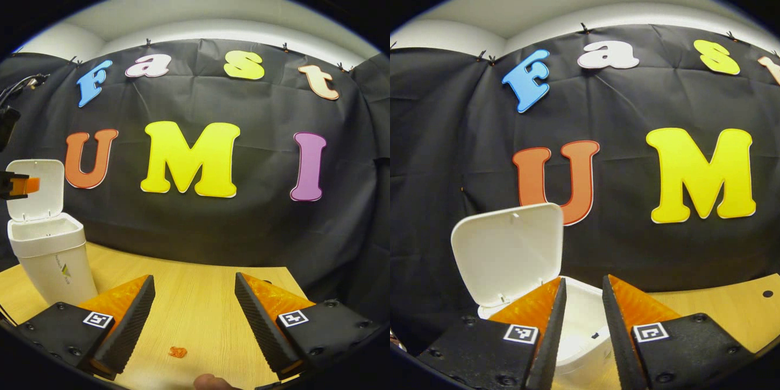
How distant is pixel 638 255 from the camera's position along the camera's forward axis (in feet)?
1.658

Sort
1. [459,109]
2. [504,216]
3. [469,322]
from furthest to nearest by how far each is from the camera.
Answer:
1. [459,109]
2. [504,216]
3. [469,322]

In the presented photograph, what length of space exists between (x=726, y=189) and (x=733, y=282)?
15.75 inches

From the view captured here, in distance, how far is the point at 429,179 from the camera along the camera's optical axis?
55.9cm

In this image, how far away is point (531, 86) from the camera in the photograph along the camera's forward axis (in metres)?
0.613

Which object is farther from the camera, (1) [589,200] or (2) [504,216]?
(1) [589,200]

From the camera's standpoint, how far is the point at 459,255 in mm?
187

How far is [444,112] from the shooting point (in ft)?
1.918

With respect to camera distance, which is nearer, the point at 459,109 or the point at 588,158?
the point at 588,158

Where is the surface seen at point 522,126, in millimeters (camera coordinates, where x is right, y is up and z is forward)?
(-236, 292, 628)

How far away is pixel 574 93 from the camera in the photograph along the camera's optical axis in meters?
0.566

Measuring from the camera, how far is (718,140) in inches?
15.83

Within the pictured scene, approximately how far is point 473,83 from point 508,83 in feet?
0.854

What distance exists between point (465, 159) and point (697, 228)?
91.1 cm

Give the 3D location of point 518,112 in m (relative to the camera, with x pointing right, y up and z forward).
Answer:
(-0.259, 0.371, 0.633)

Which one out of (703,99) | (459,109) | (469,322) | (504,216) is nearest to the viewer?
(469,322)

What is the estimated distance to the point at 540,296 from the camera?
0.367ft

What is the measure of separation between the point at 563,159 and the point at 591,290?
0.435m

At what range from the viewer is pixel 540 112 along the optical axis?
1.988 feet

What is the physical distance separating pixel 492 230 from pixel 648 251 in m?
0.431

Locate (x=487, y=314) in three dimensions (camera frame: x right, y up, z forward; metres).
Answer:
(-0.148, -0.201, 0.196)

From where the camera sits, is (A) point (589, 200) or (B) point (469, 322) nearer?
(B) point (469, 322)

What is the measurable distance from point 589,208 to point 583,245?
13.5 cm
